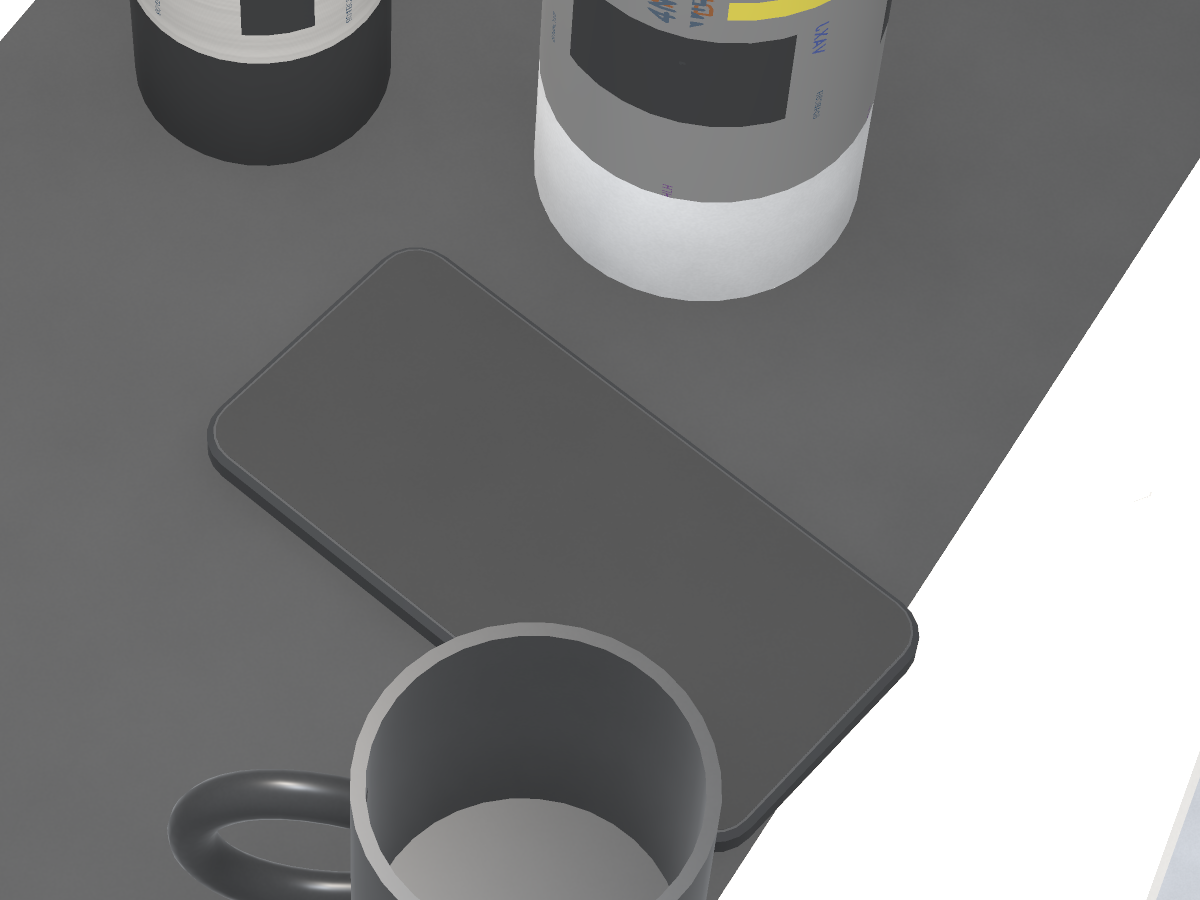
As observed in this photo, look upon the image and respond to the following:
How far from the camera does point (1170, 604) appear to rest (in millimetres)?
925

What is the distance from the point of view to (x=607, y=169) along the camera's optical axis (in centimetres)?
92.8

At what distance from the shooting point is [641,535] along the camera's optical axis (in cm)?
91.8

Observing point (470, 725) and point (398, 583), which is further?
point (398, 583)

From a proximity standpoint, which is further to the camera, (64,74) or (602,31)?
(64,74)

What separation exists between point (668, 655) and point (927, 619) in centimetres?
6.0

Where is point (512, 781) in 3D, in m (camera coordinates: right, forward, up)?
(-0.018, 0.882, -0.069)

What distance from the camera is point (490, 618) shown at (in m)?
0.906

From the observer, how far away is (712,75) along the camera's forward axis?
88.5 centimetres

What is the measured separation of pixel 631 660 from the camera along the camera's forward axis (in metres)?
0.825

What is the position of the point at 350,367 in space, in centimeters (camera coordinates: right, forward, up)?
(-5.5, 93.7, 1.8)

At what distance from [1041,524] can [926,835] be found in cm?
8.2

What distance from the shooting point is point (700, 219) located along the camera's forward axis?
0.931 meters

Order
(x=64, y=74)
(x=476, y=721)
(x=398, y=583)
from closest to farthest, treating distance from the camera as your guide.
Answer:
(x=476, y=721)
(x=398, y=583)
(x=64, y=74)

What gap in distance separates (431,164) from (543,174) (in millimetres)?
30

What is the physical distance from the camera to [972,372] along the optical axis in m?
0.953

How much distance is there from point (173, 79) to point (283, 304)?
0.187ft

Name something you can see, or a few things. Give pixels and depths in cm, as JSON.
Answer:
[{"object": "phone", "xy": [558, 517], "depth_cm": 91.9}]
